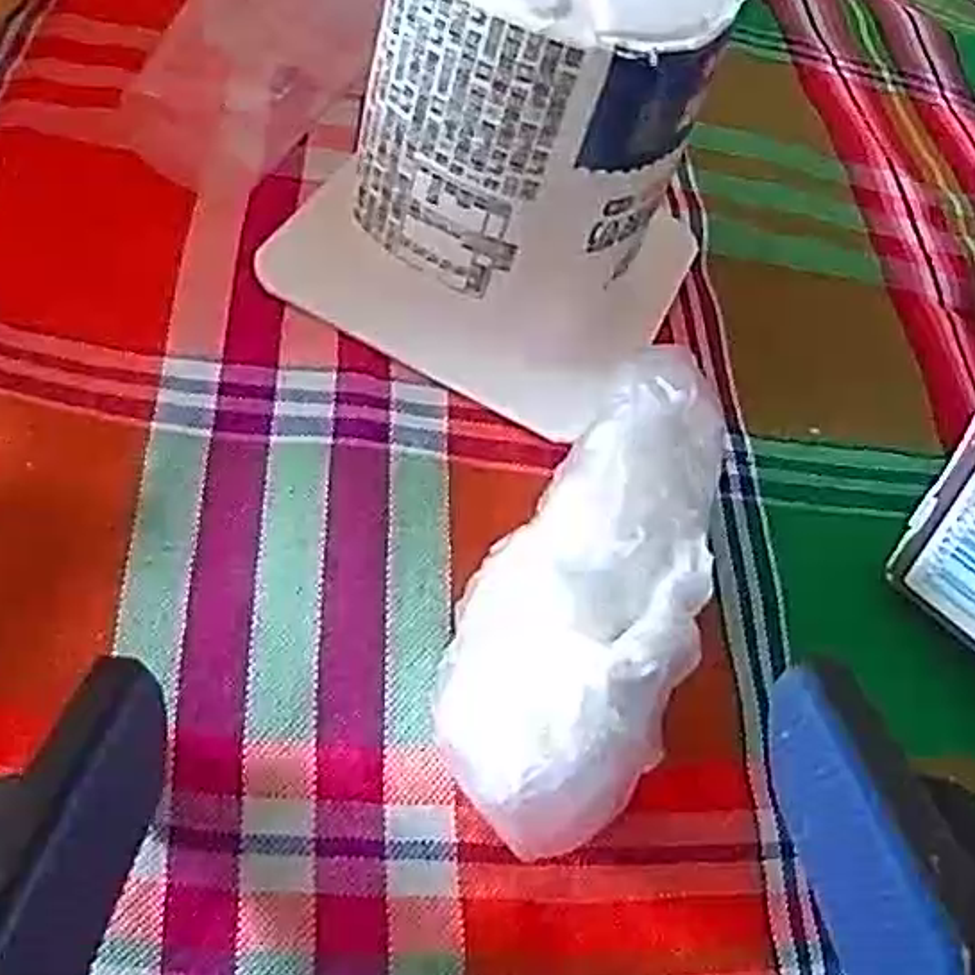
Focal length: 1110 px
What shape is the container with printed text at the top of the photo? It is round, like a cylinder or tub.
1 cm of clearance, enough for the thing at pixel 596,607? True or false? False.
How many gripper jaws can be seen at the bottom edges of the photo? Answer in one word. Two
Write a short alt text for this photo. White wad and printed tub on plaid cloth
